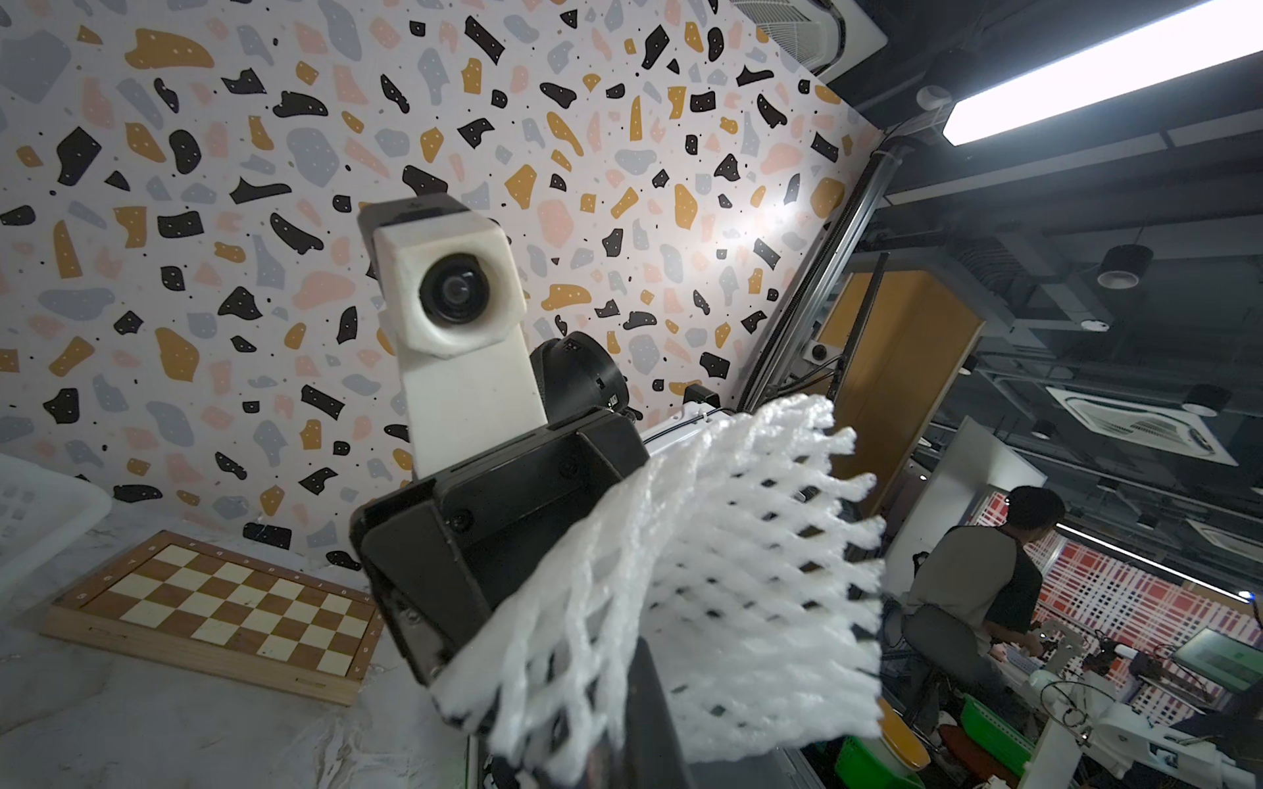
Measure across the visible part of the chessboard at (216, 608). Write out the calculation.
True size ≈ 12.1 cm
Edges: (202, 671), (230, 551)
Apparent size = √((230 - 202)² + (671 - 551)²) = 123 px
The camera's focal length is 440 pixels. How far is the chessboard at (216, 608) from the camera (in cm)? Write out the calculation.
Distance = focal length × true size / apparent size = 440 × 12.1 / 123 = 43.3 cm
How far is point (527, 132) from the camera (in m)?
0.610
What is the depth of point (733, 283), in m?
0.726
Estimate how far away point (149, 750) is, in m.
0.322
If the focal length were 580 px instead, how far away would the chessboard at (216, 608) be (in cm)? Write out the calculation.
Distance = focal length × true size / apparent size = 580 × 12.1 / 123 = 57.1 cm
